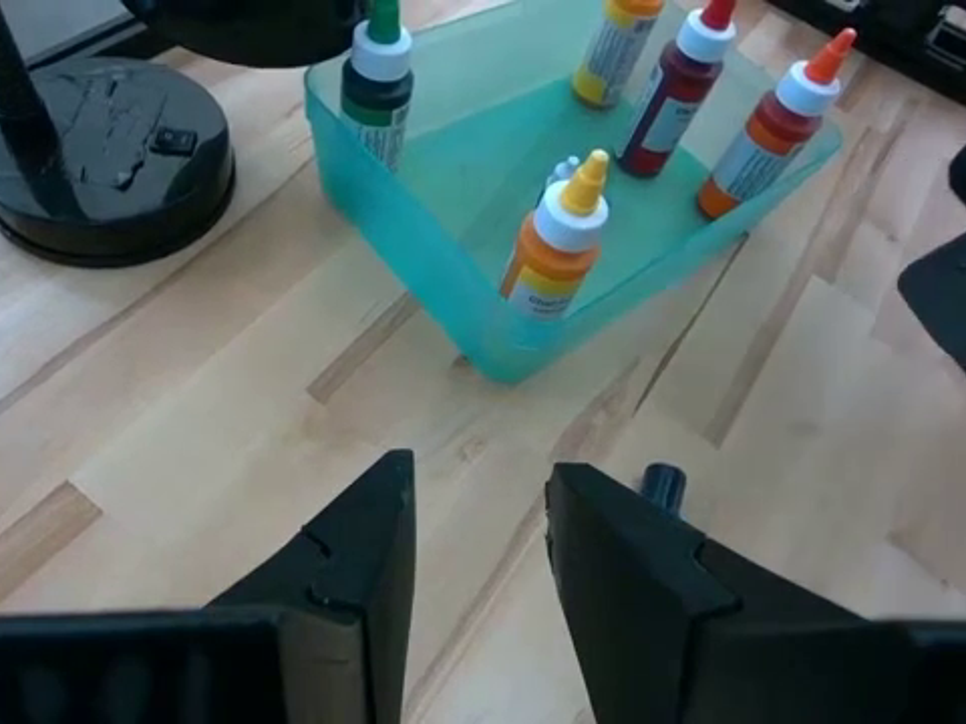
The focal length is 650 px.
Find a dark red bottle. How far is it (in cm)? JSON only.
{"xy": [691, 63], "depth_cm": 35.0}
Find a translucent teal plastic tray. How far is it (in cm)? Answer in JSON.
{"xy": [502, 123], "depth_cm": 42.0}
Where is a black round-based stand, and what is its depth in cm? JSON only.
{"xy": [105, 188], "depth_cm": 31.2}
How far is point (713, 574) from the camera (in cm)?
6.7
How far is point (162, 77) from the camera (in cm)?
35.4
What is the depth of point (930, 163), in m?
0.477
